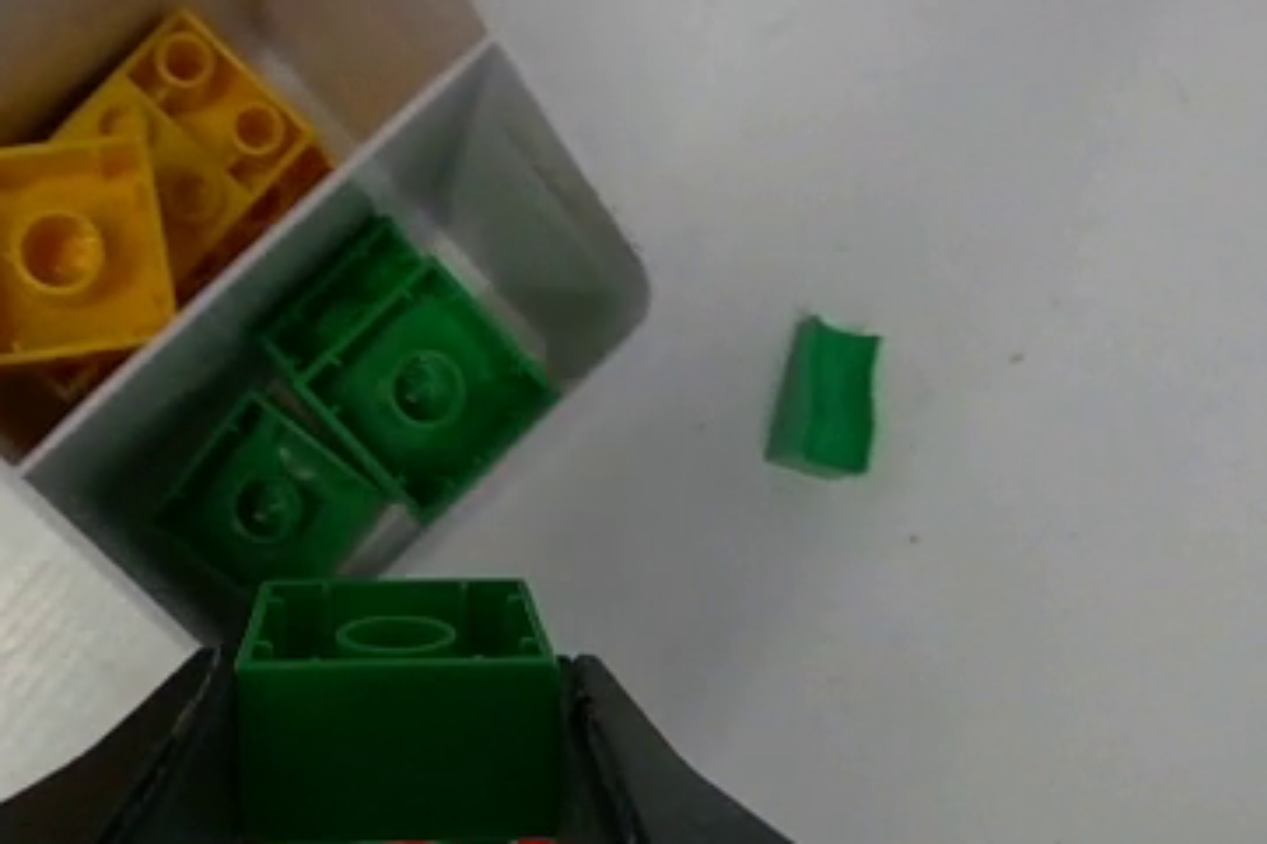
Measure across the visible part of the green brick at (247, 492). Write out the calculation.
Actual size ≈ 3.3 cm
Edge pixels: (197, 452), (337, 563)
Size in the image = √((337 − 197)² + (563 − 452)²) = 179 px
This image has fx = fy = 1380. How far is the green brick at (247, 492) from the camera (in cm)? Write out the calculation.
Depth = focal length × actual size ÷ size in the image = 1380 × 3.3 ÷ 179 = 25.4 cm
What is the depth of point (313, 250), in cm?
21.9
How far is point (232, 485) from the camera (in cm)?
25.6
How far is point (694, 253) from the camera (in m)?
0.295
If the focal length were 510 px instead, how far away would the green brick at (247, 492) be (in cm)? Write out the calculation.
Depth = focal length × actual size ÷ size in the image = 510 × 3.3 ÷ 179 = 9.4 cm
